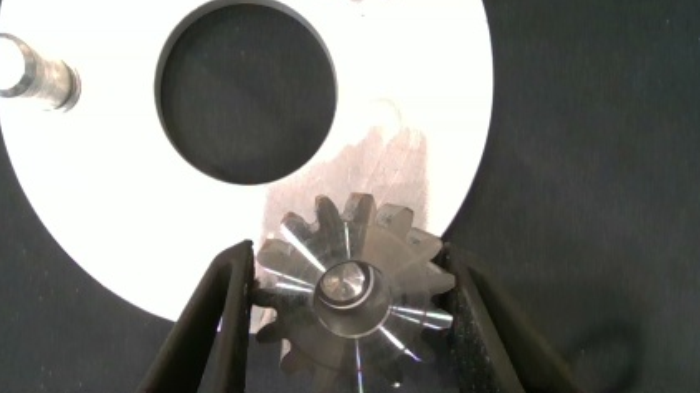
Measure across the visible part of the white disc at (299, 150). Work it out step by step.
Real size: about 13.3 cm
Edge pixels: (9, 150), (481, 150)
Size in the image = 481 - 9 = 472 px
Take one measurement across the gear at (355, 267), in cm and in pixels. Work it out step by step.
Real size: about 3.7 cm
Edge pixels: (346, 376), (362, 194)
Size in the image = sqrt((362 - 346)^2 + (376 - 194)^2) = 183 px
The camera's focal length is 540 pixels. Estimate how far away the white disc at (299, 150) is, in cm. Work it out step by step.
Distance = focal length * real size / size in the image = 540 * 13.3 / 472 = 15.2 cm
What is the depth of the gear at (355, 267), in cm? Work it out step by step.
Distance = focal length * real size / size in the image = 540 * 3.7 / 183 = 10.9 cm
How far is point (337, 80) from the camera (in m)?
0.150
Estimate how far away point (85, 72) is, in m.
0.146
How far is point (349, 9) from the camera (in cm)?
14.6
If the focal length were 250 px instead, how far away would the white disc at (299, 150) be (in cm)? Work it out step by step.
Distance = focal length * real size / size in the image = 250 * 13.3 / 472 = 7.0 cm
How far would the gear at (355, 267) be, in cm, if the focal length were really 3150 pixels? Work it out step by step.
Distance = focal length * real size / size in the image = 3150 * 3.7 / 183 = 63.7 cm
